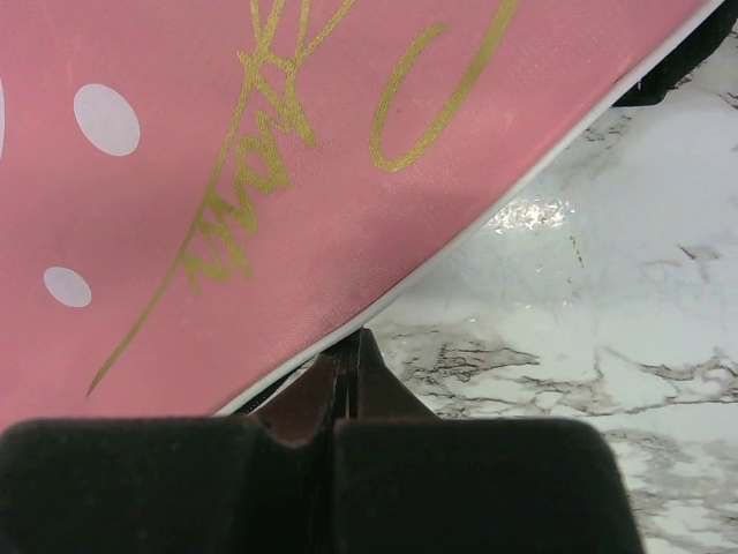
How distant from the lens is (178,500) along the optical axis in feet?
0.100

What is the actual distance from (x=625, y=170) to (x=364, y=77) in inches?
3.50

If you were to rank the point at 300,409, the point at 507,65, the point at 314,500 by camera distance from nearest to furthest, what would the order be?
the point at 314,500, the point at 300,409, the point at 507,65

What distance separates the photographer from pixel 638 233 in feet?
0.498

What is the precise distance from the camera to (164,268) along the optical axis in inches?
5.79

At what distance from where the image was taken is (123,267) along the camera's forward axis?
15.1 centimetres

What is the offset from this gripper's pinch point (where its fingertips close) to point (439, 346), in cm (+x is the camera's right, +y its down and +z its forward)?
(3.3, 0.7, 3.1)

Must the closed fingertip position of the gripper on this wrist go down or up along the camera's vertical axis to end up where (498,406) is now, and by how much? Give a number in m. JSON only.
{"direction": "down", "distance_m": 0.034}

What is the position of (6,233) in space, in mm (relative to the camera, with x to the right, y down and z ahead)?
(-127, -16, 156)

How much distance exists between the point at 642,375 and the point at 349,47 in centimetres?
16.3

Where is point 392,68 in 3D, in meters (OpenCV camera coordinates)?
(0.005, -0.053, 0.112)

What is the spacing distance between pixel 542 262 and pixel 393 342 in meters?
0.064

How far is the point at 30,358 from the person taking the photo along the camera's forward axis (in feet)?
0.563

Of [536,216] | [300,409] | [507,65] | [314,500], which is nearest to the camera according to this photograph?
[314,500]

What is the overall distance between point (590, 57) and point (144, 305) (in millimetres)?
150

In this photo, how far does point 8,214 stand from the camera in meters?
0.153

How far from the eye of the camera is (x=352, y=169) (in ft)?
0.400

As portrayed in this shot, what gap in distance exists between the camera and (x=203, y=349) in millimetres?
146

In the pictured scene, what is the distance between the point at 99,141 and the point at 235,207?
5.0 cm

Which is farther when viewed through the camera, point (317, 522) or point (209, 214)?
point (209, 214)

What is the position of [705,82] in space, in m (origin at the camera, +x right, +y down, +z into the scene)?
(0.096, -0.057, 0.129)

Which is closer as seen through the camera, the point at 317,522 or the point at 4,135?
the point at 317,522

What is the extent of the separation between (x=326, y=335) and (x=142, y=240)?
0.070 meters

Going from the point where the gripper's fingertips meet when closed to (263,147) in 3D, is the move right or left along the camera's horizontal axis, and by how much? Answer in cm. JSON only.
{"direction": "left", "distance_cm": 2.4}

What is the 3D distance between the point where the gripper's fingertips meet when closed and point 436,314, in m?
0.040

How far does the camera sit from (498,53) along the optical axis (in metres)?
0.107

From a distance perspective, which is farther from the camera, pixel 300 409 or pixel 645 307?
pixel 645 307
